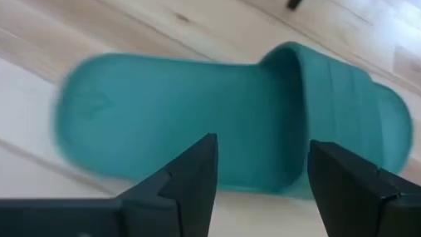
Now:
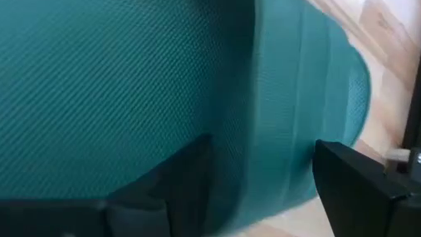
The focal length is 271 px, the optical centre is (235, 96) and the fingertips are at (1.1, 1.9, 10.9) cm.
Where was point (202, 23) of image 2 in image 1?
[272, 85]
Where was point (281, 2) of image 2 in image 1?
[315, 61]
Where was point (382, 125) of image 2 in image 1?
out of view
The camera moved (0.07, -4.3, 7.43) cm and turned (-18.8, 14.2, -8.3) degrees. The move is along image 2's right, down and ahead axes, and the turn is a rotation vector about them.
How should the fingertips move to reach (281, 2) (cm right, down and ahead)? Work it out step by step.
In image 1: (315, 61)
Lens distortion: small
Without the rotation = (315, 61) rotated by (18.8, -14.2, 8.3) degrees = (260, -25)
Disparity in y = -25 - 2 = -27 px
Pixels from centre = -25 - 96 = -121 px
Depth = (focal length * move down - pixels from centre * move ahead) / disparity = (271 * (-4.3) - (-121) * 7.43) / (-27) = (-1165.3 - (-899.03)) / (-27) = -266.27 / (-27) = 9.9 cm
Right of the camera = (x - centre x) * depth / focal length = (281 - 235) * 9.9 / 271 = 1.7 cm
Down from the camera = (y - centre y) * depth / focal length = (2 - 96) * 9.9 / 271 = -3.4 cm
Offset = (right, down, depth) - fingertips = (1.7, -3.4, 9.9) - (1.1, 1.9, 10.9) = (0.6, -5.3, -1.0) cm
Would closing now pinch that exact spot? no
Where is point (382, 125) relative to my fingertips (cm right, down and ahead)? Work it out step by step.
In image 1: out of view, so can't triangulate
Estimated depth ≈ 24.1 cm
Right of the camera = (x - centre x) * depth / focal length = (382 - 235) * 24.1 / 271 = 13.1 cm
Down from the camera = (y - centre y) * depth / focal length = (125 - 96) * 24.1 / 271 = 2.6 cm
Offset = (right, down, depth) - fingertips = (13.1, 2.6, 24.1) - (1.1, 1.9, 10.9) = (12.0, 0.7, 13.2) cm
Would closing now pinch that exact spot? no
